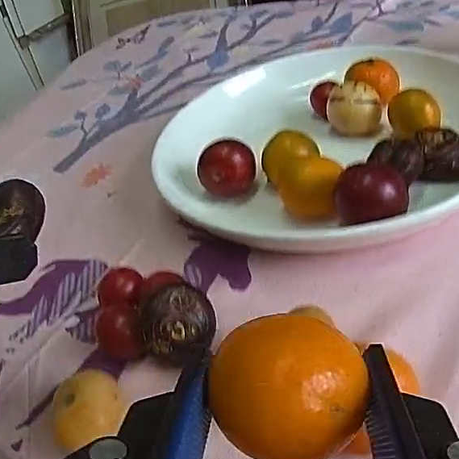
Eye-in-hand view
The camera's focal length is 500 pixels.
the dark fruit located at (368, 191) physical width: 39 millimetres.
